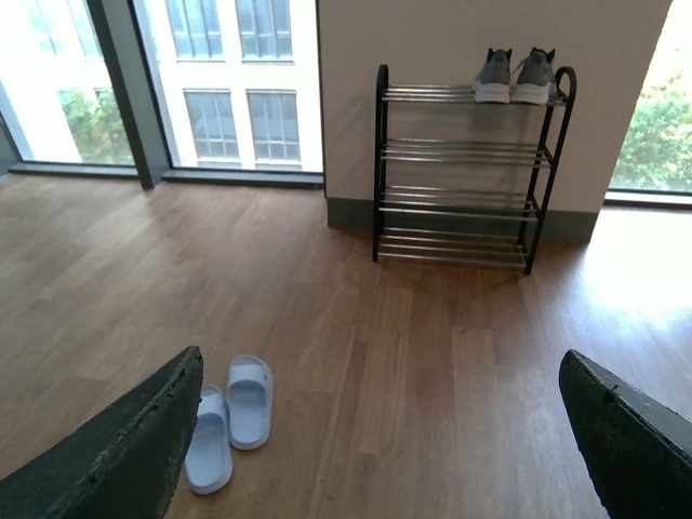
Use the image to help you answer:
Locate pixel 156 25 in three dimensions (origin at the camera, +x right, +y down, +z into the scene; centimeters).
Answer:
(-76.3, -96.1, 171.4)

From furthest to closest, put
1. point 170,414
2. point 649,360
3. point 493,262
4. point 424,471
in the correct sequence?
point 493,262 → point 649,360 → point 424,471 → point 170,414

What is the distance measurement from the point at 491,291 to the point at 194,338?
30.38 inches

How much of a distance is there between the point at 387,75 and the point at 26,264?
3.902 ft

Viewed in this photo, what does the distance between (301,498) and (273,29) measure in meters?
1.602

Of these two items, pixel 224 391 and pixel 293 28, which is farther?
pixel 293 28

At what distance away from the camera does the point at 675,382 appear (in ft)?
2.921

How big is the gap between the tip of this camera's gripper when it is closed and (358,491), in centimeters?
69.9

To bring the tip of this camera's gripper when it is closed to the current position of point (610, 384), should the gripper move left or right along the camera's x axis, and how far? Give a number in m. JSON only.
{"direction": "right", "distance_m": 0.044}

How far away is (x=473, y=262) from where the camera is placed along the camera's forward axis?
1269 millimetres

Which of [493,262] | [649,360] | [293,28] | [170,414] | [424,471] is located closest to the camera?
[170,414]

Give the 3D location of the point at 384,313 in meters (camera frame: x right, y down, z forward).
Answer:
(0.096, 0.122, 1.082)

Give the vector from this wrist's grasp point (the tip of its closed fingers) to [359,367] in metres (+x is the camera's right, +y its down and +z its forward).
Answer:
(0.021, 0.198, 0.825)

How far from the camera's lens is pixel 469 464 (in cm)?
74.0

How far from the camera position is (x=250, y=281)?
1195mm

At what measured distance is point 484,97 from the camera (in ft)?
3.537

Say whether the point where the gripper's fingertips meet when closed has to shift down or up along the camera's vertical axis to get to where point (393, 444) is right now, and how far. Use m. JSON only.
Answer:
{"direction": "down", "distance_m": 0.302}

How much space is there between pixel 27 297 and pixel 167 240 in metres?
0.409

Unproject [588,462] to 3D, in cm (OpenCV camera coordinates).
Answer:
(5.1, 4.1, 8.9)

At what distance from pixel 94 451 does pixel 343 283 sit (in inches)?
44.15

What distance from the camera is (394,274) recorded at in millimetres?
1232

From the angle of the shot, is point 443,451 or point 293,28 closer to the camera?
point 443,451

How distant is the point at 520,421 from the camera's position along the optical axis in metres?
0.812

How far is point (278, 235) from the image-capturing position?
1.428m

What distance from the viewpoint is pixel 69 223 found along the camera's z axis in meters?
1.497

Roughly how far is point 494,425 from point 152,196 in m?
1.483

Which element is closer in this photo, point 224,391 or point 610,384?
point 610,384
